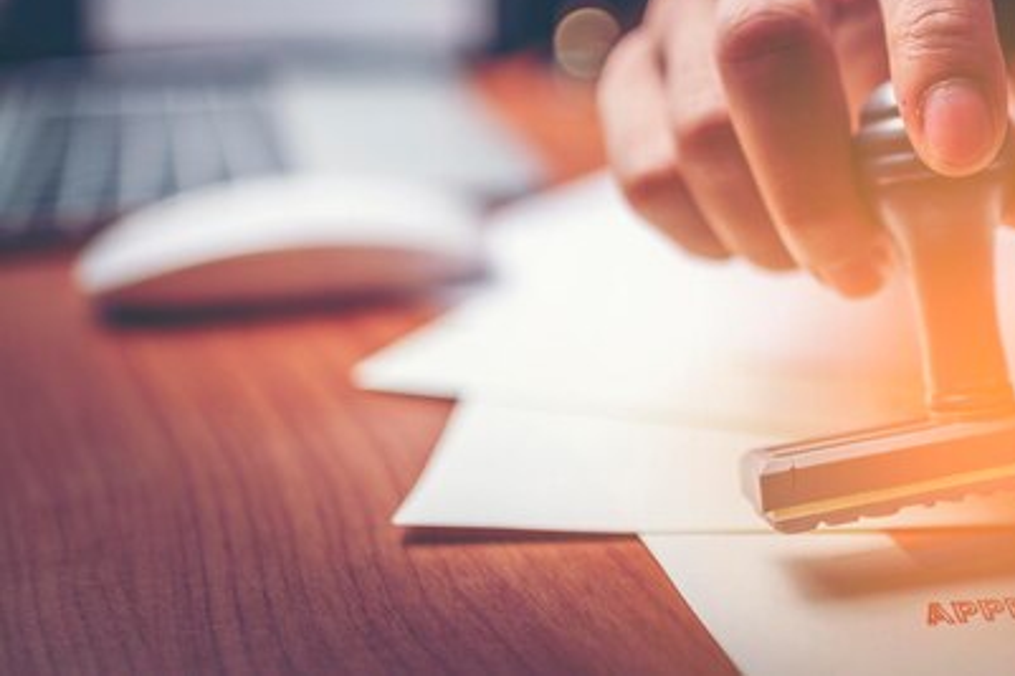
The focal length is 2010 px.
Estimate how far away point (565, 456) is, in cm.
41.9
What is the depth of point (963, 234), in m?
0.410
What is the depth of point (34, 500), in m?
0.415
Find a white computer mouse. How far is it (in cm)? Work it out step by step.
Location: (284, 244)
Endpoints: (77, 264), (477, 229)
Apparent span = sqrt((477 - 77)^2 + (264 - 229)^2) = 402 px
Actual span: about 10.5 cm
Depth = focal length * actual span / apparent span = 2010 * 10.5 / 402 = 52.5 cm
